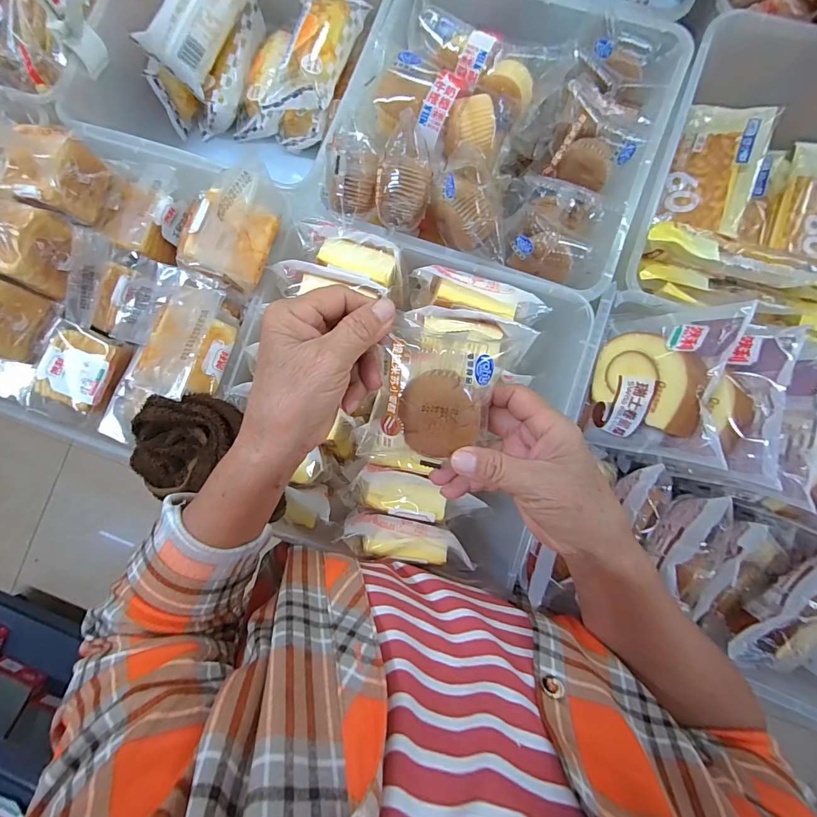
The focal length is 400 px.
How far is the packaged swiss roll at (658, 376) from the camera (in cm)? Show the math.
Edges: (738, 303), (707, 468)
Actual span ≈ 13.8 cm
Span in the image = √((738 − 707)² + (468 − 303)²) = 168 px
Distance = focal length × actual span / span in the image = 400 × 13.8 / 168 = 32.9 cm
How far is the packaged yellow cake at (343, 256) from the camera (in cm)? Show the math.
Edges: (296, 224), (402, 277)
Actual span ≈ 10.8 cm
Span in the image = √((402 − 296)² + (277 − 224)²) = 119 px
Distance = focal length × actual span / span in the image = 400 × 10.8 / 119 = 36.3 cm
